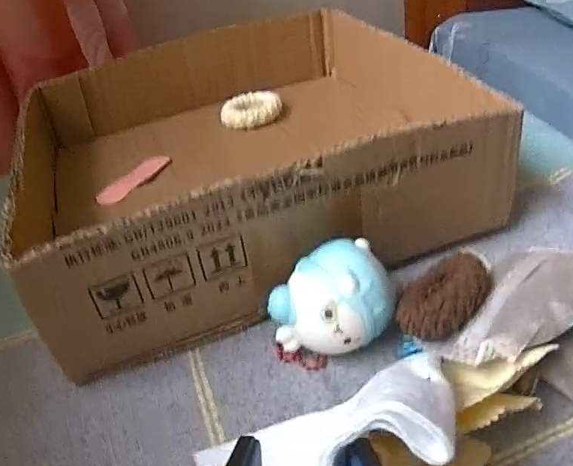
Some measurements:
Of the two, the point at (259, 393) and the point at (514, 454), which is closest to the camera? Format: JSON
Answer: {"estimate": "point at (514, 454)"}
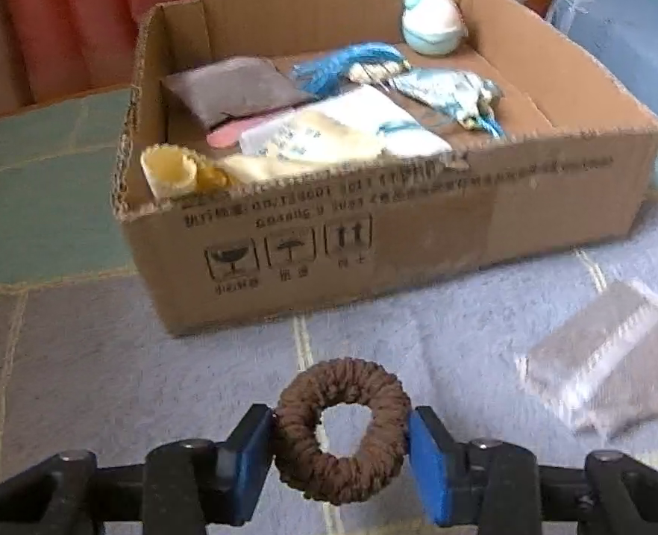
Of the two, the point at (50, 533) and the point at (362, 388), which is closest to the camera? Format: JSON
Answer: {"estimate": "point at (50, 533)"}
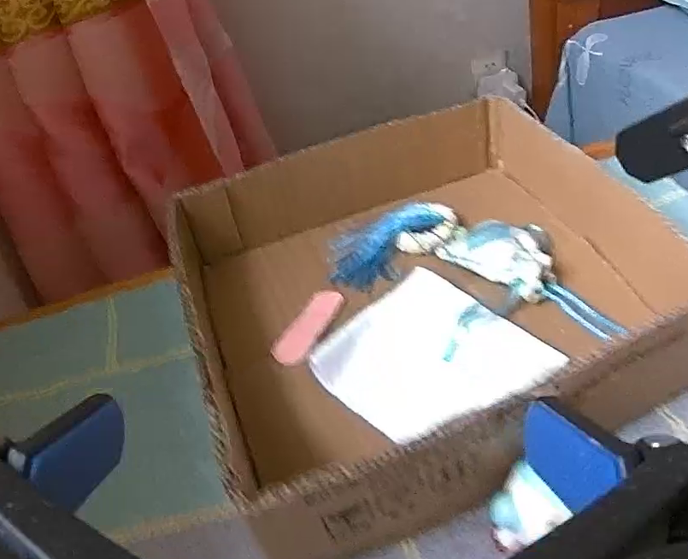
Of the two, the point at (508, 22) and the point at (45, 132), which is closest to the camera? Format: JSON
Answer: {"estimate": "point at (45, 132)"}
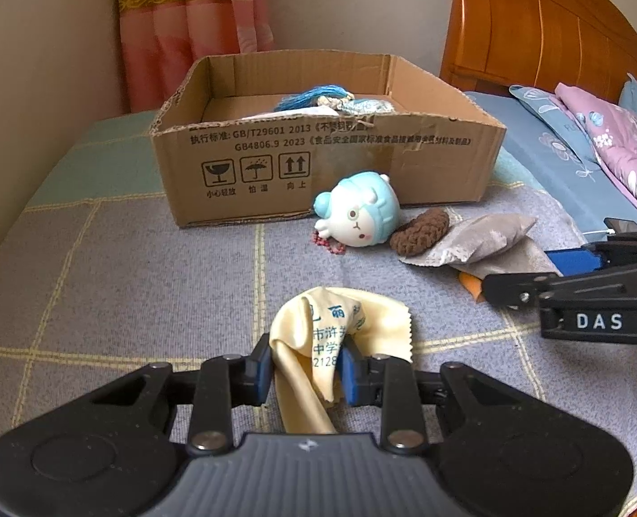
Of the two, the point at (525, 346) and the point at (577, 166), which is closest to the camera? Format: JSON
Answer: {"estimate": "point at (525, 346)"}
